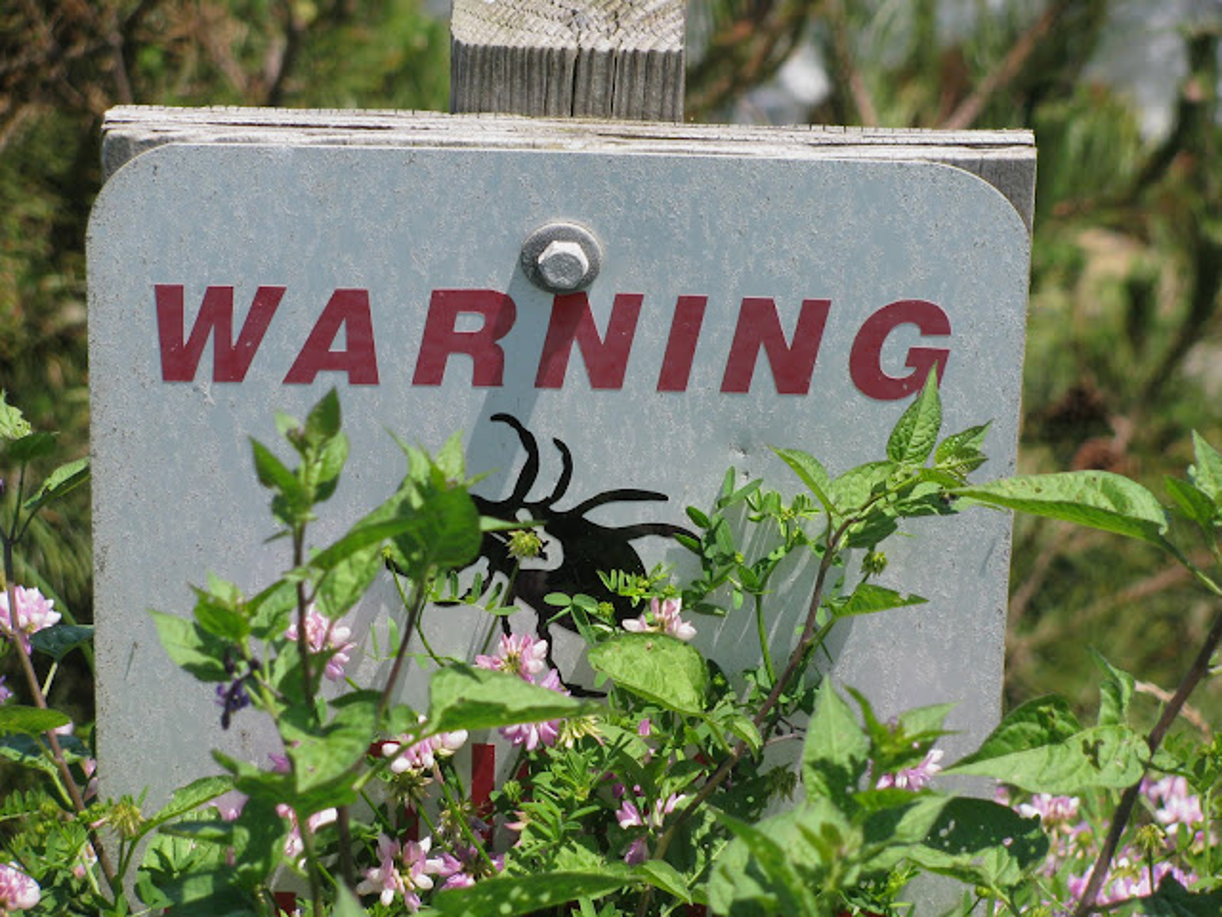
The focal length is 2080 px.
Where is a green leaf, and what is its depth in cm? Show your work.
Location: (1079, 501)
Edges: (953, 491), (1165, 514)
Apparent span = √((1165 − 953)² + (514 − 491)²) = 213 px
True span ≈ 6.1 cm
Depth = focal length × true span / apparent span = 2080 × 6.1 / 213 = 59.6 cm
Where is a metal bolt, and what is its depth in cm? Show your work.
Location: (562, 256)
Edges: (522, 256), (602, 256)
Apparent span = 602 − 522 = 80 px
True span ≈ 2.7 cm
Depth = focal length × true span / apparent span = 2080 × 2.7 / 80 = 70.2 cm
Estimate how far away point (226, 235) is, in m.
0.699
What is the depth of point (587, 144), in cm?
70.6
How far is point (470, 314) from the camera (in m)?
0.705
